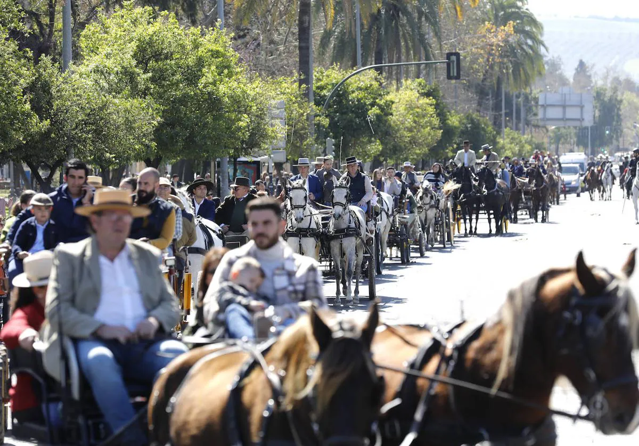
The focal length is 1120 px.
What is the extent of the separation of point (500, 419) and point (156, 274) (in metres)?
2.21

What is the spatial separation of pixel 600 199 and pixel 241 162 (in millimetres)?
33035

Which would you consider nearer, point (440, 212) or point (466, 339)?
point (466, 339)

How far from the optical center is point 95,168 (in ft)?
82.1

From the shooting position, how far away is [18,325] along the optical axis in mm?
6879

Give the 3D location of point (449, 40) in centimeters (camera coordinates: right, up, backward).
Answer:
(819, 1154, -7094)

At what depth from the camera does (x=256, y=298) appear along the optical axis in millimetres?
6191

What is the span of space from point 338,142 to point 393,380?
3908 centimetres

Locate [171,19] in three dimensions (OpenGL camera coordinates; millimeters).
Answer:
(-3834, 5278, -29141)

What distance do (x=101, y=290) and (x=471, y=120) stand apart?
7094 centimetres

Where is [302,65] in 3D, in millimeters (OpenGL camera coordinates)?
(-518, 4852, -34688)

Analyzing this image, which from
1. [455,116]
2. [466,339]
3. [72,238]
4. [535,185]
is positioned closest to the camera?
[466,339]

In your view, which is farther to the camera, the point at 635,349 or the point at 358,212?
the point at 358,212

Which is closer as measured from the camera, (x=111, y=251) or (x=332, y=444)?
(x=332, y=444)

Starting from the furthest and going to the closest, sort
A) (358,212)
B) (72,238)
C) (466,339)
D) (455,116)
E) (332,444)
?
(455,116) > (358,212) > (72,238) > (466,339) > (332,444)

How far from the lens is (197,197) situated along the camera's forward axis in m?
16.6

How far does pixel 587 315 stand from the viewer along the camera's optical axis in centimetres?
480

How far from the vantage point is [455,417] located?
17.6 ft

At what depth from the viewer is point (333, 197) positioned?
1634 cm

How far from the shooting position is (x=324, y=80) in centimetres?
4450

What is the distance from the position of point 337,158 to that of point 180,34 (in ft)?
65.5

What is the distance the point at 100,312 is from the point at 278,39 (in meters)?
46.3

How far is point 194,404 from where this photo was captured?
559cm
